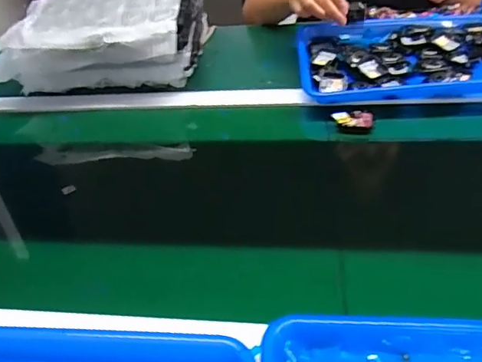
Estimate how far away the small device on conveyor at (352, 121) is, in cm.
65.4
